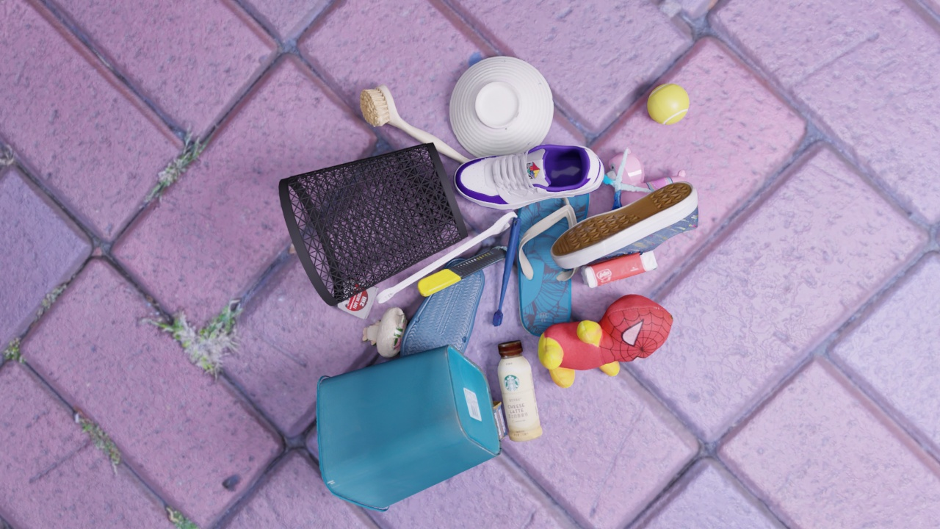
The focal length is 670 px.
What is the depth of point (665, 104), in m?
1.056
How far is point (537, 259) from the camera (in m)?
1.086
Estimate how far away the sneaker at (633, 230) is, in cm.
103.1
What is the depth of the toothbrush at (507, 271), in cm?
112.4
